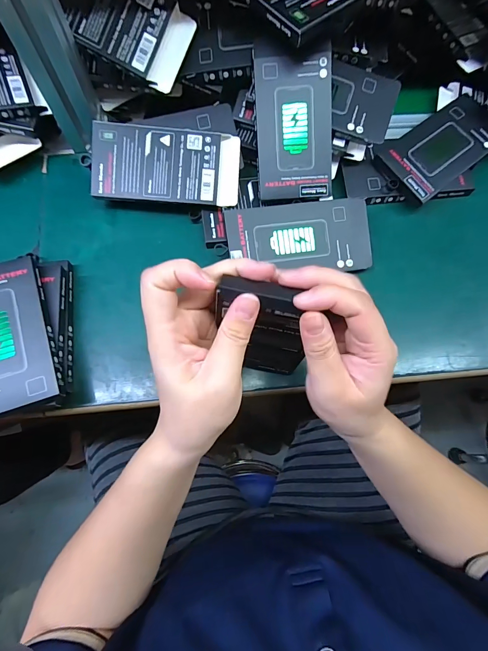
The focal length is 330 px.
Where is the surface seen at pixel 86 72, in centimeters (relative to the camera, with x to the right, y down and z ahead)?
(-16.5, -26.5, 34.0)

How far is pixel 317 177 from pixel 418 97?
227mm

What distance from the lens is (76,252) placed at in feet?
1.155

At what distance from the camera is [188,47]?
329mm

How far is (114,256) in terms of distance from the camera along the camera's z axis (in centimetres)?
35.3

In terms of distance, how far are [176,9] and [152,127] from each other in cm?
10.7

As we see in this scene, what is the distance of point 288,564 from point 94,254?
34.1 centimetres

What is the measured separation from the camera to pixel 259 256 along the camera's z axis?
1.109ft

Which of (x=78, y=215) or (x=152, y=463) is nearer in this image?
(x=152, y=463)

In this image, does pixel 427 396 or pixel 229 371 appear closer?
pixel 229 371

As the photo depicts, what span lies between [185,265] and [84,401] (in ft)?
0.641

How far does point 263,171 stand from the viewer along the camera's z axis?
0.343 m

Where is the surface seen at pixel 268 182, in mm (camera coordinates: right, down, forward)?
(26, -151, 344)

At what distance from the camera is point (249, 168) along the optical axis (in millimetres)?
373

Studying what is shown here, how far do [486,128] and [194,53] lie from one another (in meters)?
0.344

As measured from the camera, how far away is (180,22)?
1.057 ft

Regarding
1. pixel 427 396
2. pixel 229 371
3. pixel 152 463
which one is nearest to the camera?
pixel 229 371

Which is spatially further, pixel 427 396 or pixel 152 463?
pixel 427 396

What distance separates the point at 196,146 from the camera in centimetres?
34.5

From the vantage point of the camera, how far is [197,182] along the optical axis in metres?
0.346

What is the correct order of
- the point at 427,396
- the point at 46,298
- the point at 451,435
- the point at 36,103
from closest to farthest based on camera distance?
the point at 46,298, the point at 36,103, the point at 451,435, the point at 427,396

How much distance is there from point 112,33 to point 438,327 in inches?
17.43

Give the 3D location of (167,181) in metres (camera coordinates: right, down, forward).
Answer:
(-0.081, -0.153, 0.344)
